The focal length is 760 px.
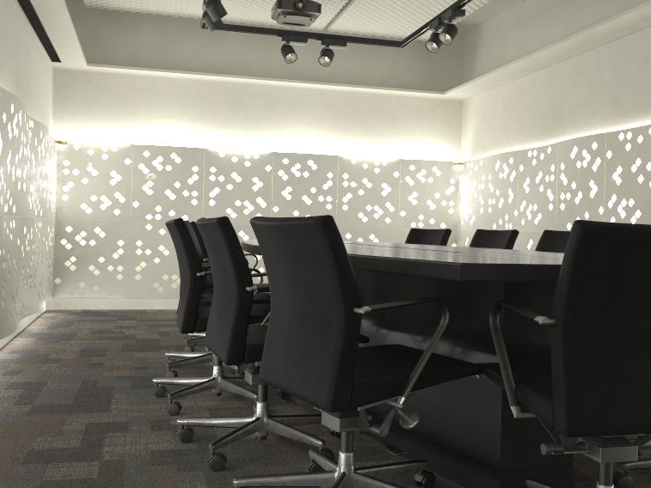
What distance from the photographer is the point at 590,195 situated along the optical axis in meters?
5.03

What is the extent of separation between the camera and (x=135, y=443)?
2.57m

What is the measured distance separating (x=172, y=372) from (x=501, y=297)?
6.60ft

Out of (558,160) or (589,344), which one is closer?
(589,344)

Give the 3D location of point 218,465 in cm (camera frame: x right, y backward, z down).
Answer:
(-32, -229, 65)

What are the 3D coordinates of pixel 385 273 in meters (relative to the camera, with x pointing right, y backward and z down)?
(0.21, -2.59, 0.10)

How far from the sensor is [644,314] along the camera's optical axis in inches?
62.1

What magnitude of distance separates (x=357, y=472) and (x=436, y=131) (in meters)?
5.60

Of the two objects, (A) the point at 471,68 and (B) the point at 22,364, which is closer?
(B) the point at 22,364

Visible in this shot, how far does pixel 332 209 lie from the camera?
6902mm

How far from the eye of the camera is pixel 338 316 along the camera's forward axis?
176 cm

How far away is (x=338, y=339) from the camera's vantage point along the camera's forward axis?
1.75 meters

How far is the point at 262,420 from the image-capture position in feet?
8.30

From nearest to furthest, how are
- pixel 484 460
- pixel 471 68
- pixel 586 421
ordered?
pixel 586 421 < pixel 484 460 < pixel 471 68

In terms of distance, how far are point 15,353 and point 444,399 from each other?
2.88 meters

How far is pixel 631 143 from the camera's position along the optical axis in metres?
4.61

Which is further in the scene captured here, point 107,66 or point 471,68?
point 471,68

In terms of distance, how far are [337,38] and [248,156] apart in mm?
1838

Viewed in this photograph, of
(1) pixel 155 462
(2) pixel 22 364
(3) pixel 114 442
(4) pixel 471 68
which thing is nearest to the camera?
(1) pixel 155 462

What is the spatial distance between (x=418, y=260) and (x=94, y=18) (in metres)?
5.53

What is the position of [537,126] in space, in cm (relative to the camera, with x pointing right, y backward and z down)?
(166, -587, -92)

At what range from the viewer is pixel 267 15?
629cm

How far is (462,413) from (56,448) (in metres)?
1.30
